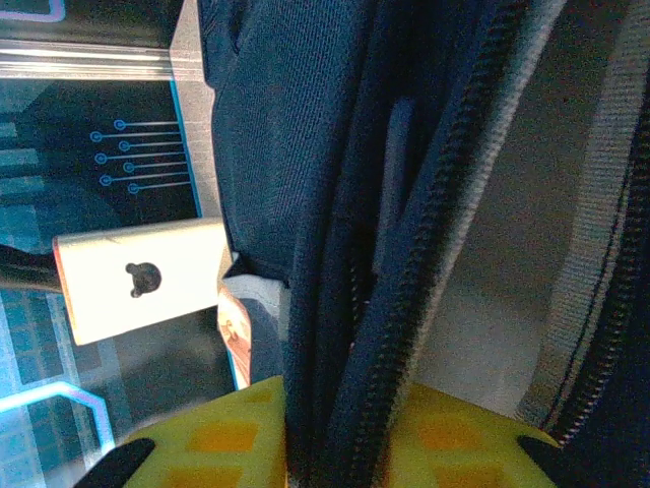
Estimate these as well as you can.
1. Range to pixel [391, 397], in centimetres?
6.1 centimetres.
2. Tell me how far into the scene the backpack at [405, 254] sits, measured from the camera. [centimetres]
Around 6.0 centimetres.
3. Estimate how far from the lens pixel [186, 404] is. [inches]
27.4 inches or so.
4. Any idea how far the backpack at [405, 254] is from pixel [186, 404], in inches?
roughly 29.1 inches
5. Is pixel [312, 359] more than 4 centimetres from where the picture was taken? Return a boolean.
true
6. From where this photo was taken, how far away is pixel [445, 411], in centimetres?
7.1 centimetres.
